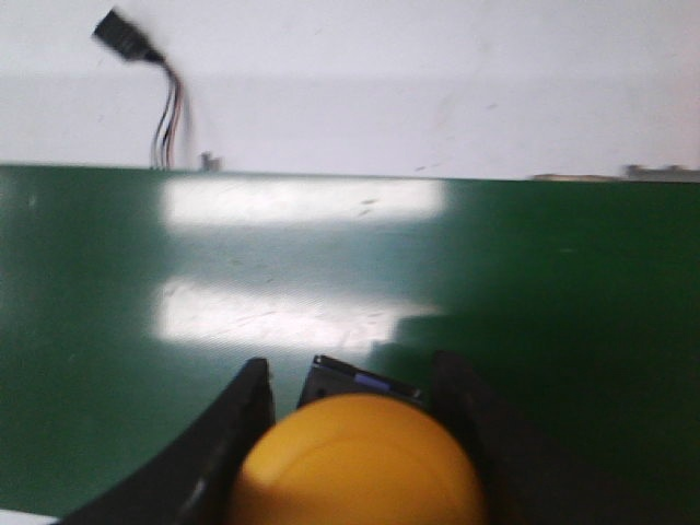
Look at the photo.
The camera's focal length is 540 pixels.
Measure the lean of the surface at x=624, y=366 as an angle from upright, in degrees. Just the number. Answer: 88
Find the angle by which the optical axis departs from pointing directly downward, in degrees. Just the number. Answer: 12
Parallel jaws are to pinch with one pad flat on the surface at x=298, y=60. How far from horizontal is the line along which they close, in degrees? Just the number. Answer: 90
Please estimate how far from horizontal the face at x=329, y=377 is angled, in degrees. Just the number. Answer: 48
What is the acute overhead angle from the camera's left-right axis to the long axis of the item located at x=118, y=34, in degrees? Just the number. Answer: 37
